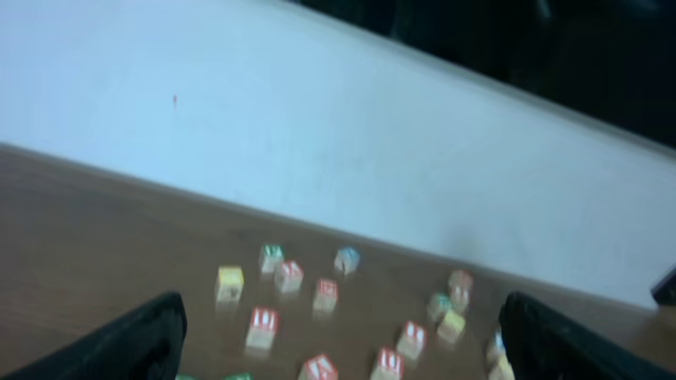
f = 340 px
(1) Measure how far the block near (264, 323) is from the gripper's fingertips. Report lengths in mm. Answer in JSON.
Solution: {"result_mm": 344}
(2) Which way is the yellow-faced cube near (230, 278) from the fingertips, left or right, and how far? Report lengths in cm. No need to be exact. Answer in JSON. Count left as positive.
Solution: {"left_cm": 14}
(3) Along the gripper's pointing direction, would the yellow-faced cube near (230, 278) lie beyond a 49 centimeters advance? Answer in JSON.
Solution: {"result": false}
